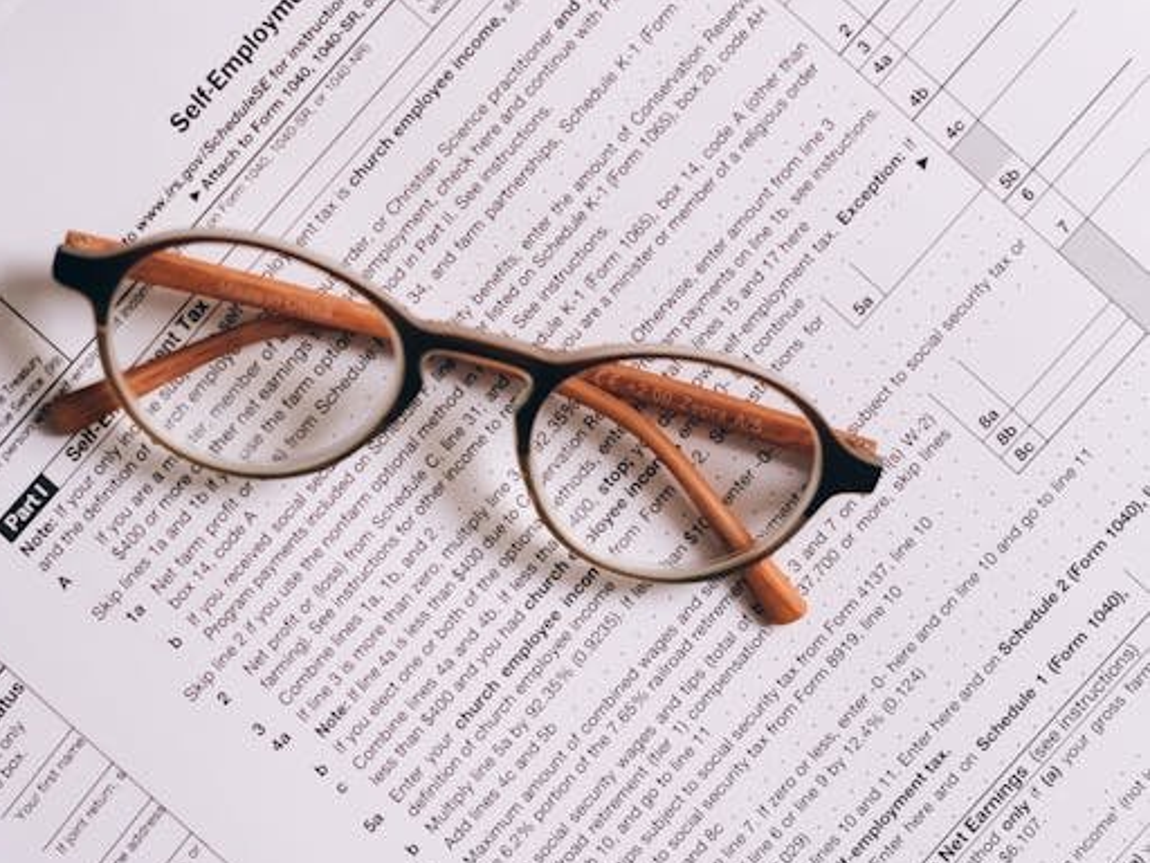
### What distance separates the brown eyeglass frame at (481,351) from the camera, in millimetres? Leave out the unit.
725

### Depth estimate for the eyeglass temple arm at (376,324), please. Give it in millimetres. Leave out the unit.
730

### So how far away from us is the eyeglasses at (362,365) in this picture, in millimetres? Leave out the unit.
734

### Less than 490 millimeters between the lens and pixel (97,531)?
no

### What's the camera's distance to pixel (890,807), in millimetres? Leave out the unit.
739

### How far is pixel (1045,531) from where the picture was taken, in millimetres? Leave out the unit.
738

